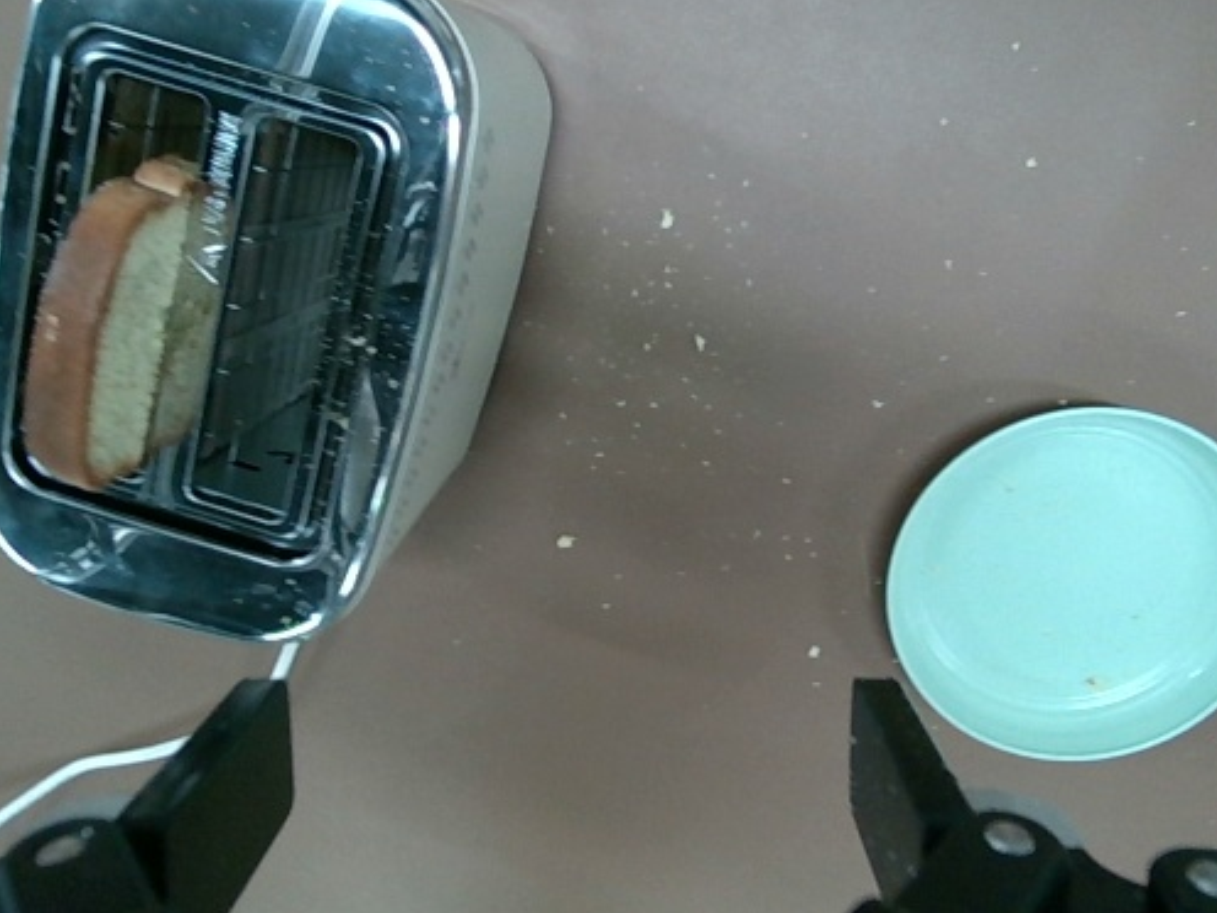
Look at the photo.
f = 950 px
1. Please, the length of the bread? Roughly is fine. Use a full sentence.
The longest side of the bread is approximately 11 centimetres.
2. Distance from the toaster at x=361, y=119 to the blue plate at x=1085, y=575? Roughly is fine. Use a full sentence.
The estimated distance from the toaster at x=361, y=119 to the blue plate at x=1085, y=575 is 43 centimetres.
3. Give the depth of the toaster relative to the camera. Roughly is fine. Use a full sentence.
The distance between the lens and the toaster is 30 centimetres.
4. What is the depth value of the bread? Roughly is fine. Use a full sentence.
From the viewpoint of this photo, the bread is 29 centimetres away.
